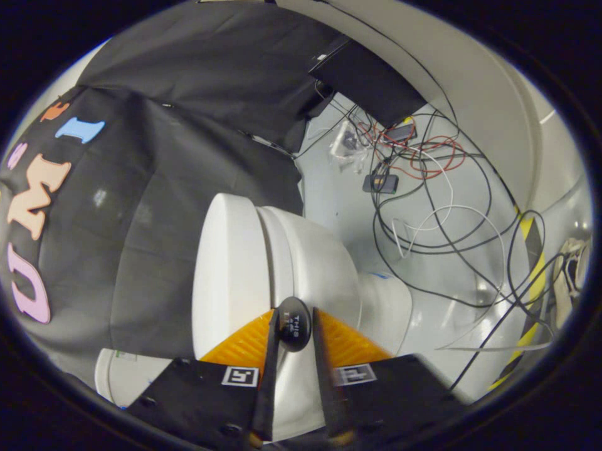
Report the depth value at the spot at (430, 344). I need it in millimeters. Digits only.
Answer: 350
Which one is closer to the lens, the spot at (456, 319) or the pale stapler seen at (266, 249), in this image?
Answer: No pale stapler in view.
Is the spot at (389, 258) less than 240 mm away from where the picture was taken?
Answer: Nope.
Check whether the camera can see a creased black cloth wall.
Answer: Yep.
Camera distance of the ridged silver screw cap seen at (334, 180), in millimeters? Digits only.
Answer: Can't see any ridged silver screw cap.
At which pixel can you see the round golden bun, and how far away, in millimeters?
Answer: Not found.
